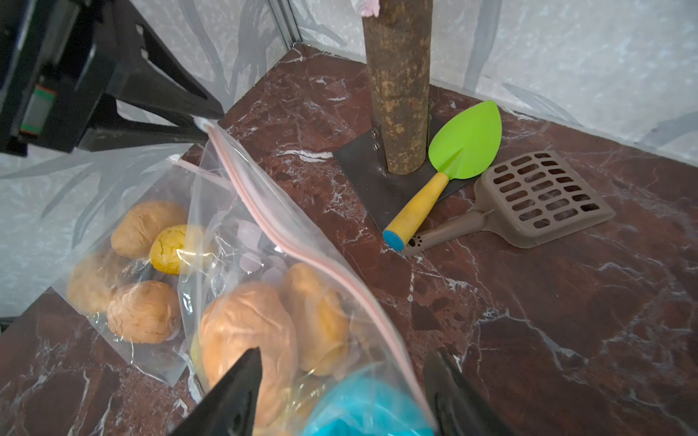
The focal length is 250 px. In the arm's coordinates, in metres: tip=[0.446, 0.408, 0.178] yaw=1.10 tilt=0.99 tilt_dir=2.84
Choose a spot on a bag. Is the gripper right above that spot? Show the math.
Bag: at (117, 283)
Where the gripper would land: (384, 363)
Offset right in the image ~ -0.314 m
Offset up in the image ~ 0.076 m
Image right, in the arm's axes = (cos(yaw), sin(yaw)) = (cos(1.10), sin(1.10)) = (0.454, 0.891)
Image up, in the arm's axes = (-sin(yaw), cos(yaw)) = (-0.891, 0.454)
Move = offset right * image right + offset up * image up = -0.314 * (0.454, 0.891) + 0.076 * (-0.891, 0.454) = (-0.210, -0.245) m
Goal = tip + move = (0.446, 0.408) + (-0.210, -0.245) = (0.236, 0.163) m
Length of the move = sqrt((-0.210)**2 + (-0.245)**2) = 0.323 m
Lined up (within 0.02 m)? 0.323 >= 0.02, so no
